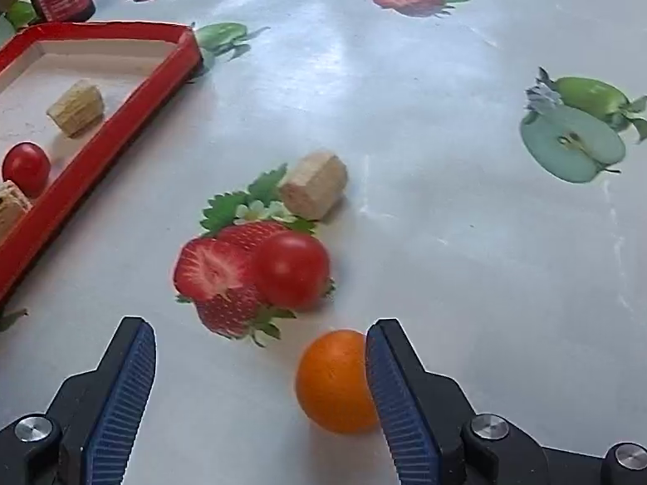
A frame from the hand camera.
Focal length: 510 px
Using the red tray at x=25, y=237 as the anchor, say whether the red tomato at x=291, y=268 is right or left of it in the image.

right

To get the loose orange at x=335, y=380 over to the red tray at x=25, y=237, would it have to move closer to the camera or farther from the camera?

farther

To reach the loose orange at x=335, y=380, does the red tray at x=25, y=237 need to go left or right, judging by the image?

right

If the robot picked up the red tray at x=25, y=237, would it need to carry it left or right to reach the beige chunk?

right

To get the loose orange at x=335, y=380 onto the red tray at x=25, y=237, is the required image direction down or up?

up

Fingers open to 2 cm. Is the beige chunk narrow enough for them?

no

